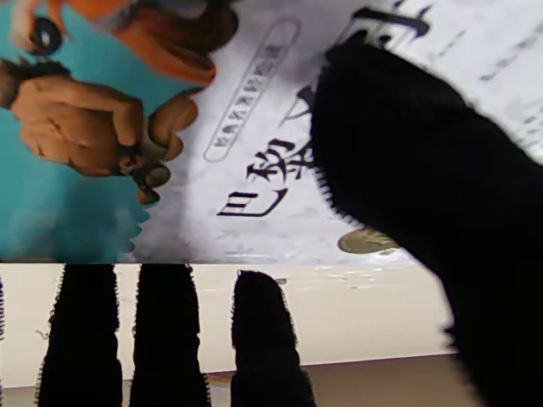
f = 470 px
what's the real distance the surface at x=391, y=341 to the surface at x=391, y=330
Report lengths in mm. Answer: Approx. 38 millimetres.
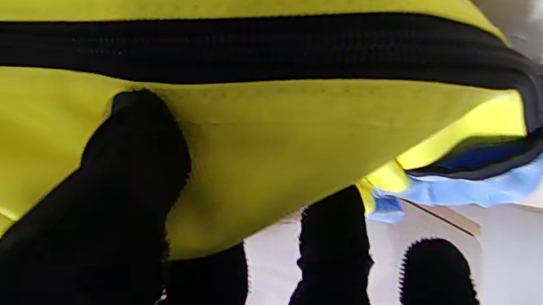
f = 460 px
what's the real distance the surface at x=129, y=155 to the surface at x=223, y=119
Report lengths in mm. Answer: Approx. 41 millimetres.
